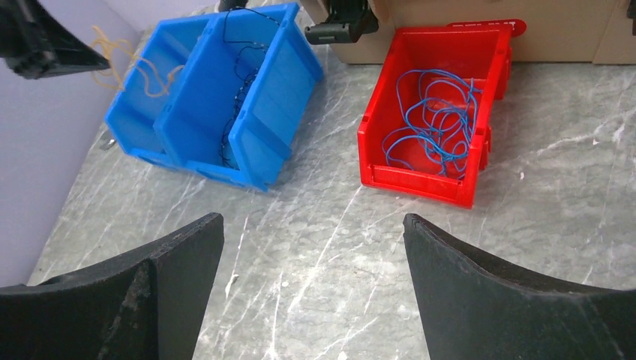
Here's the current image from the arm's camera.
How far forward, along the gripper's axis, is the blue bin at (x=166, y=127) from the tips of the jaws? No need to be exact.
0.26 meters
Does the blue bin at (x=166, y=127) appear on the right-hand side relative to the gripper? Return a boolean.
False
